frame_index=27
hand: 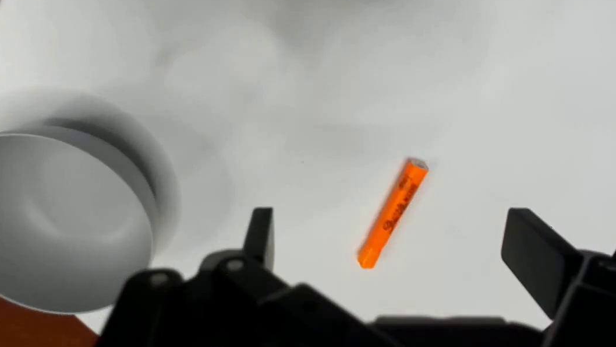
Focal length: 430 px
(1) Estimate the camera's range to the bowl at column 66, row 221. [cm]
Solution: 40.8 cm
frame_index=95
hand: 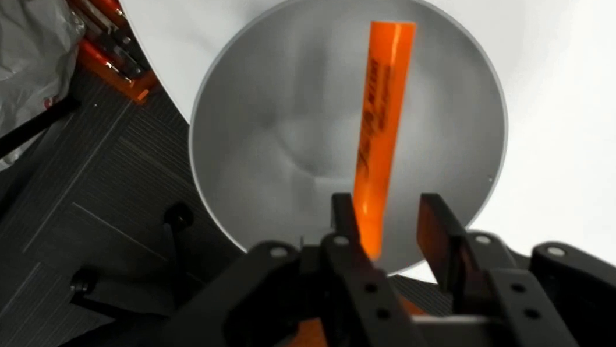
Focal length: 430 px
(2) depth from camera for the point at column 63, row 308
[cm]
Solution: 141.8 cm
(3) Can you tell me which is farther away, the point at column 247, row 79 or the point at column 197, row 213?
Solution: the point at column 197, row 213
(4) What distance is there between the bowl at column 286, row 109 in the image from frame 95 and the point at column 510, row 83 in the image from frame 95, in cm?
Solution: 14.8 cm
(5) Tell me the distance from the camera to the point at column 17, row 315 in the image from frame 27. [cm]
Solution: 147.8 cm
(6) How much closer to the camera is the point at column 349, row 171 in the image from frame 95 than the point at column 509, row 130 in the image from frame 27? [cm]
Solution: 6.2 cm
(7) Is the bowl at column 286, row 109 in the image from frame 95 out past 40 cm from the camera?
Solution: no
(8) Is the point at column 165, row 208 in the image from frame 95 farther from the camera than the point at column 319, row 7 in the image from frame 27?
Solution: yes
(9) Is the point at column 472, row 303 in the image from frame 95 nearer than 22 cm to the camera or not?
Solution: yes
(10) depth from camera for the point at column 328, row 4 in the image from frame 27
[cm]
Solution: 32.2 cm
